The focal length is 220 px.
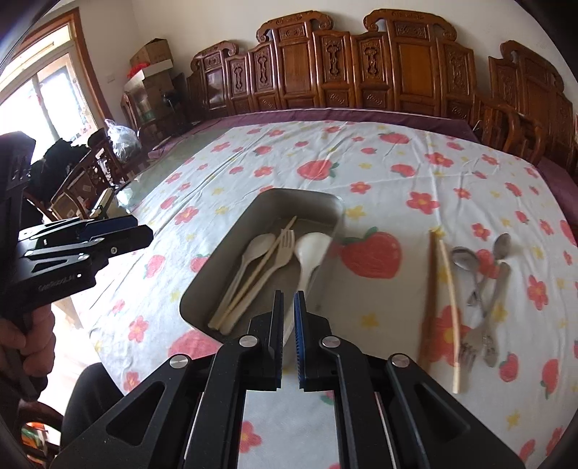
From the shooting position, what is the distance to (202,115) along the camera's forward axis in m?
1.576

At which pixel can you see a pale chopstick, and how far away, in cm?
(454,310), 18.4 cm

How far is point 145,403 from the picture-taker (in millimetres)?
45

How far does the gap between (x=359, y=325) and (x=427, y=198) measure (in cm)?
24.1

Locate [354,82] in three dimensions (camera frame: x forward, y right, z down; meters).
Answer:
(0.950, 0.371, -0.891)

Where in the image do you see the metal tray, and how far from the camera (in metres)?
[216, 267], 0.250 metres

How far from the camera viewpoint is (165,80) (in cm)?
132.3

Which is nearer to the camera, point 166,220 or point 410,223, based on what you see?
point 410,223

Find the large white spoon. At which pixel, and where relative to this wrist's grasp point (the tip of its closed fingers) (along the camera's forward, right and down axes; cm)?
(310, 252), offset (12.3, 2.5, -2.6)

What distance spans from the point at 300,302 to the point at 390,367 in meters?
0.056

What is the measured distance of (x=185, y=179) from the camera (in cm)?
53.6

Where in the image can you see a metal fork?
(469, 352)

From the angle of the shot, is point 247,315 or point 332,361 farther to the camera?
point 247,315

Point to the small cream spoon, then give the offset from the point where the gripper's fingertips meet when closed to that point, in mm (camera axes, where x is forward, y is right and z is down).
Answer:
[252,258], offset (147, -45, -18)

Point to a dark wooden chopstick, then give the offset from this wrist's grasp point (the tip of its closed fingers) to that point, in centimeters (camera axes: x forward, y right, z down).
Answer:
(427,299), offset (7.5, 15.3, 2.5)

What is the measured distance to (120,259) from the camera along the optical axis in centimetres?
37.0

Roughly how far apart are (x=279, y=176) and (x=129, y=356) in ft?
1.345

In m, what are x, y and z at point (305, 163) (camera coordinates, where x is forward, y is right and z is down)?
(0.445, 0.036, -0.168)

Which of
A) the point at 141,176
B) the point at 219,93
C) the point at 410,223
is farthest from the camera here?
the point at 219,93

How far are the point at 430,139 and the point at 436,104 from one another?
707mm

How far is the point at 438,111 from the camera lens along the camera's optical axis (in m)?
0.812

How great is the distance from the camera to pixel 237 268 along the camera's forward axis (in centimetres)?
27.7

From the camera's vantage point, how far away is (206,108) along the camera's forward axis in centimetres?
151.6
